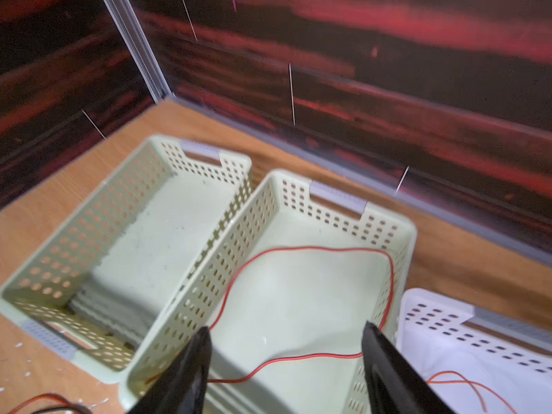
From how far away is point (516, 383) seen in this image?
24.3 centimetres

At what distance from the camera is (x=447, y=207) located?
1.262 feet

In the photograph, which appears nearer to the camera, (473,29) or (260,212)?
(473,29)

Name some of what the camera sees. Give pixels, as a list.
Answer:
- thin red cable (304, 248)

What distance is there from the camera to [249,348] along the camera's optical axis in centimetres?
29.4

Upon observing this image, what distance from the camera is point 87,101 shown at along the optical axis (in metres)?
0.579

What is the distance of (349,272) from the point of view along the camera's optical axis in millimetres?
332

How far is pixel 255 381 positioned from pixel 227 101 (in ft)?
1.700

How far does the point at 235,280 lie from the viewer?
0.343 meters

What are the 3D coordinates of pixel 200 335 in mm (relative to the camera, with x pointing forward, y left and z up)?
(86, 27, -44)

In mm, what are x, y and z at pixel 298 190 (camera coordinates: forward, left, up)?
(345, -36, 23)

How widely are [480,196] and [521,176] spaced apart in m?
0.057

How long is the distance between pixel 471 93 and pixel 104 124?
77.8 cm

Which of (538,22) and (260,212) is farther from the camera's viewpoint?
(260,212)

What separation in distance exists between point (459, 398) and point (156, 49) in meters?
0.827

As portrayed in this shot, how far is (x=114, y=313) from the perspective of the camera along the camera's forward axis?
1.110 feet

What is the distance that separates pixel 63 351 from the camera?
0.795 ft
